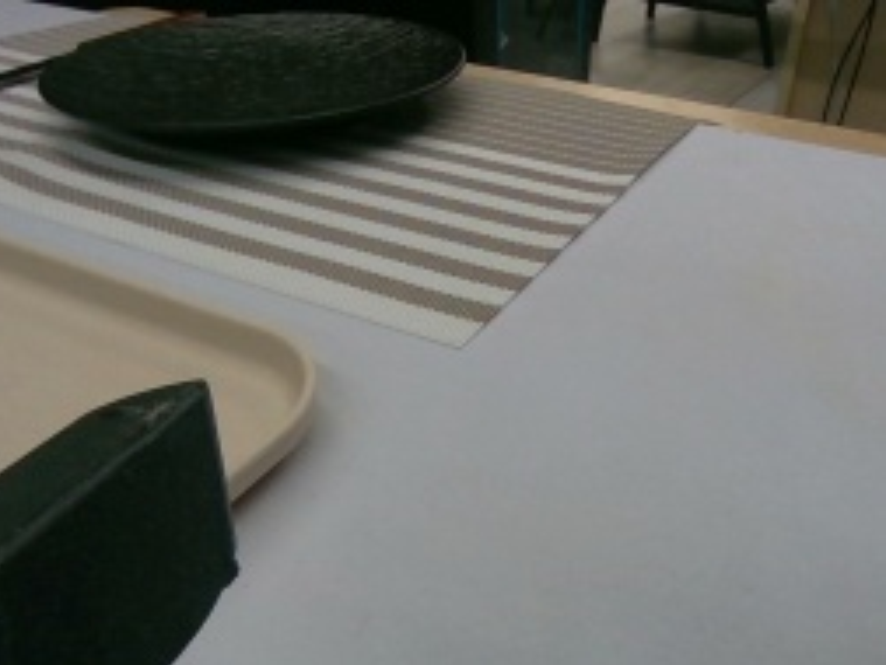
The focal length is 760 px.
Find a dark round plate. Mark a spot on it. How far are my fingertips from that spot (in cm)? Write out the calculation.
Where the fingertips would meet: at (608, 463), depth ≈ 11.2 cm
Dark round plate: at (246, 71), depth ≈ 41.0 cm
Forward = object depth - fingertip depth = 41.0 - 11.2 = 29.8 cm
Right of the fingertips ≈ -17.2 cm
Down from the fingertips ≈ -19.5 cm
Total distance = √(forward² + right² + down²) = √(29.8² + (-17.2)² + (-19.5)²) = 39.5 cm
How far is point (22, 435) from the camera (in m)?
0.197
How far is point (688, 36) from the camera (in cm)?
335.5
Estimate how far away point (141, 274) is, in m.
0.268
